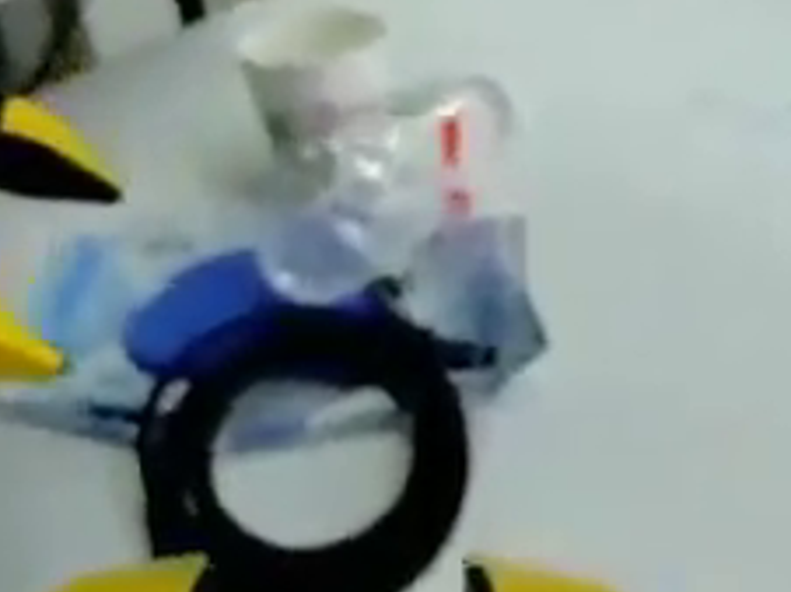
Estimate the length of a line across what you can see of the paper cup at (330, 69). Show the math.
Real size ≈ 6.1 cm
Endpoints: (257, 98), (384, 49)
Size in the image = √((384 - 257)² + (98 - 49)²) = 136 px
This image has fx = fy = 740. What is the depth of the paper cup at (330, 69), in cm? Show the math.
Depth = focal length × real size / size in the image = 740 × 6.1 / 136 = 33.2 cm
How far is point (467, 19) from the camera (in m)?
0.550
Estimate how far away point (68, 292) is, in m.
0.324
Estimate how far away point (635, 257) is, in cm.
29.0
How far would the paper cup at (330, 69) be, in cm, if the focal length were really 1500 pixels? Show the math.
Depth = focal length × real size / size in the image = 1500 × 6.1 / 136 = 67.3 cm
